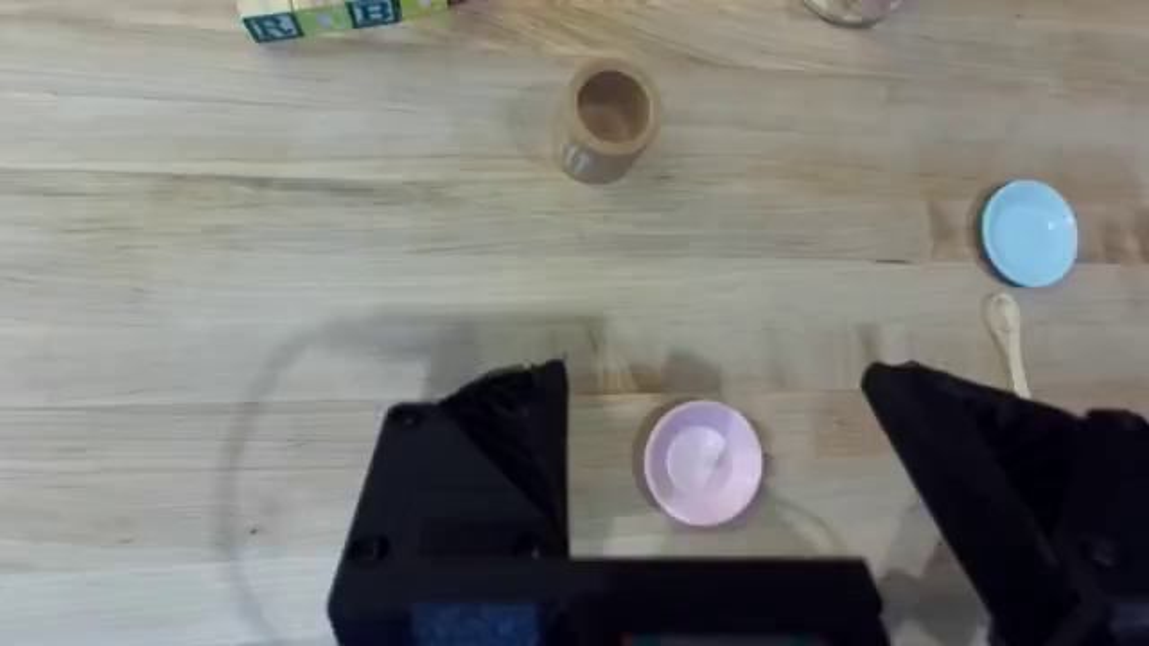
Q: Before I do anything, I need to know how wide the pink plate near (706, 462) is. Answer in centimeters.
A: 8.2 centimeters
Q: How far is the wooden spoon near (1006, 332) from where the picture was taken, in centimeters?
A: 47.7 centimeters
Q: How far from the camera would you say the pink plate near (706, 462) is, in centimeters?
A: 42.8 centimeters
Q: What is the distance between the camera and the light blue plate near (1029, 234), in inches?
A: 19.0 inches
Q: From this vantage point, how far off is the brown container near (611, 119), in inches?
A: 16.6 inches
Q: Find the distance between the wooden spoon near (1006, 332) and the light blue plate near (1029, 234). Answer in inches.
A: 3.0 inches
